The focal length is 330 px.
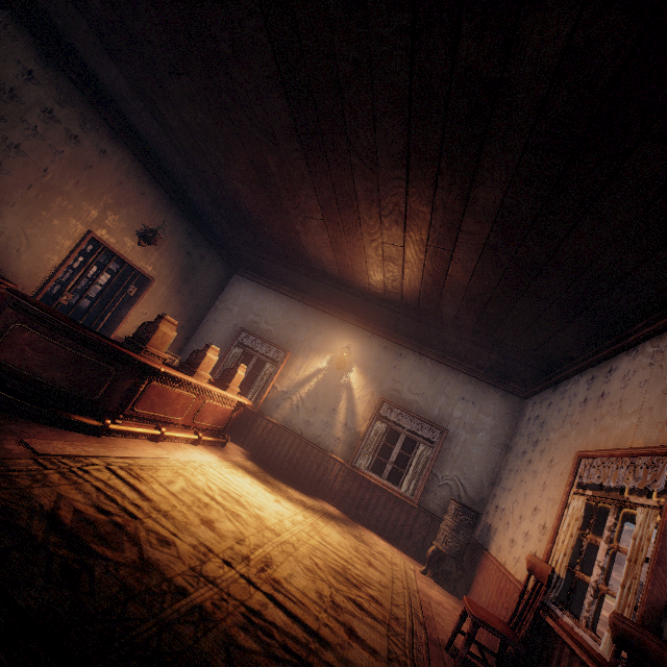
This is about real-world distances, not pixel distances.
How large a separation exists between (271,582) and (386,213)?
4.01m

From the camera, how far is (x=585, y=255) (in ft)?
10.7

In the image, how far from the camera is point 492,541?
530cm

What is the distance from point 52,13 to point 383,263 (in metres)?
5.08

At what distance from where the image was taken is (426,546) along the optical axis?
633 cm

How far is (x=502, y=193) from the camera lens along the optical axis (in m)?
3.09

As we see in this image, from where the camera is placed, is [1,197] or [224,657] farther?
[1,197]

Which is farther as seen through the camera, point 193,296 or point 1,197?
point 193,296

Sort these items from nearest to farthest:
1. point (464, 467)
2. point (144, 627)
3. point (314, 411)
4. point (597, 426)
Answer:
point (144, 627), point (597, 426), point (464, 467), point (314, 411)

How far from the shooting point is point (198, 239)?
25.6 ft

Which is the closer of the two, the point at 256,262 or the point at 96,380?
the point at 96,380

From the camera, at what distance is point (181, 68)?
370 centimetres

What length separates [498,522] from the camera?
5.40m

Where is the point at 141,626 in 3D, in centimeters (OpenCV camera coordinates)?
(-98, 149, 169)

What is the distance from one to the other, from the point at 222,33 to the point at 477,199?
284cm

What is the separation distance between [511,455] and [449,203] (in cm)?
503

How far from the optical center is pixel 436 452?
683cm

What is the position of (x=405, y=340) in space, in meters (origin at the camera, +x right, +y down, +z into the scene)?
(1.69, 0.16, 7.79)

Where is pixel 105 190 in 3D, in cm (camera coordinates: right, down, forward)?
(-384, -242, 563)

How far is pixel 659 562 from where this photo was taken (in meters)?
2.18

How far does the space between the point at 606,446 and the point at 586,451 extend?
20cm

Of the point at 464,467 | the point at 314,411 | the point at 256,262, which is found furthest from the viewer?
the point at 256,262

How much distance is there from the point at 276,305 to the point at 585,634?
7.76 metres
